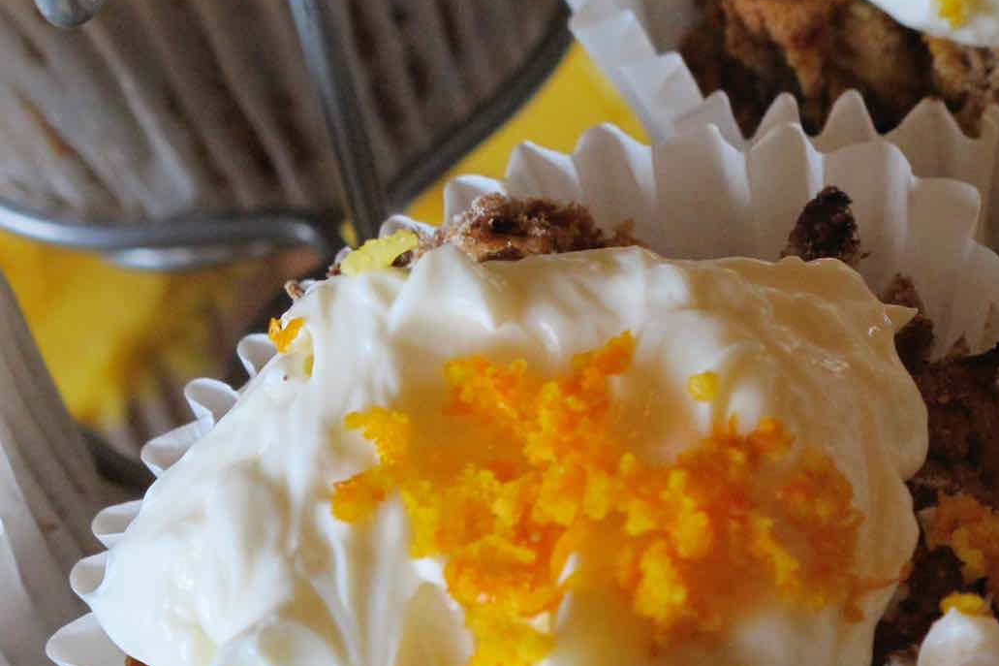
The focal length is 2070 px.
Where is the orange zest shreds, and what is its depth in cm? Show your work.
Position in the image: (606, 505)
Opposite edges: (331, 500), (857, 532)
Apparent span = √((857 - 331)² + (532 - 500)²) = 527 px
Real span ≈ 3.5 cm
Depth = focal length × real span / apparent span = 2070 × 3.5 / 527 = 13.7 cm
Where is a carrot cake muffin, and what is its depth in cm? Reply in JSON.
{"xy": [589, 643], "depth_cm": 13.4}
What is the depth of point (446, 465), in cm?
14.0
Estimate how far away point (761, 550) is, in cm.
13.5
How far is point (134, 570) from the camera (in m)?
0.147
